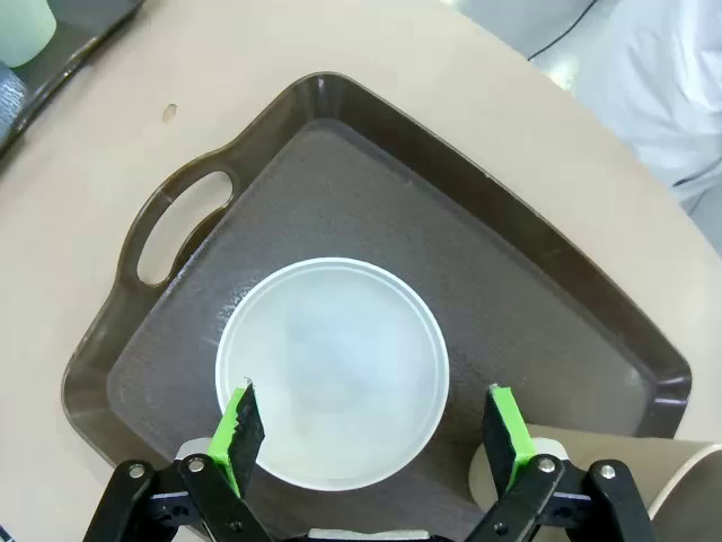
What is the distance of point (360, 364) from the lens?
0.755ft

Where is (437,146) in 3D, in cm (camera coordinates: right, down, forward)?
(4.5, -8.6, 24.9)

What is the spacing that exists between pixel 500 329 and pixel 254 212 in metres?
0.177

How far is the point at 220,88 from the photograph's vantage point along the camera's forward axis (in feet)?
0.864

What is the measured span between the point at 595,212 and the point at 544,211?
0.052 m

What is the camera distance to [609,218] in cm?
29.0

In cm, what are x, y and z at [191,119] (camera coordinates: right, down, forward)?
(-12.5, -11.5, 25.7)

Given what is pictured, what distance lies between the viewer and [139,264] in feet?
0.730

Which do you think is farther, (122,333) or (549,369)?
(549,369)

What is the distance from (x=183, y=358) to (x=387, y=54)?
26.3cm

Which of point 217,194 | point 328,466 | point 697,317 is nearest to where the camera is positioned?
point 328,466

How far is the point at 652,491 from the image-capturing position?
0.318 feet

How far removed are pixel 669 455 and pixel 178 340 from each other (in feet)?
0.843

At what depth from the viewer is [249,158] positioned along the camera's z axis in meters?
0.245

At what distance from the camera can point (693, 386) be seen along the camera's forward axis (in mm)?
279

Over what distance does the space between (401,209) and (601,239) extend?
0.165 metres

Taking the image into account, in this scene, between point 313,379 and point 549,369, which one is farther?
point 549,369

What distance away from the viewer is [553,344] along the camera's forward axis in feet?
0.864

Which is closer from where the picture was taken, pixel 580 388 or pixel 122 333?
pixel 122 333

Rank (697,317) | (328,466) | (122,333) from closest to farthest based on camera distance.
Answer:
(328,466) → (122,333) → (697,317)

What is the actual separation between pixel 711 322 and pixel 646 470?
0.976 feet

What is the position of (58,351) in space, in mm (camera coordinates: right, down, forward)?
(-210, 48, 220)

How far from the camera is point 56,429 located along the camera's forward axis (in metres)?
0.211
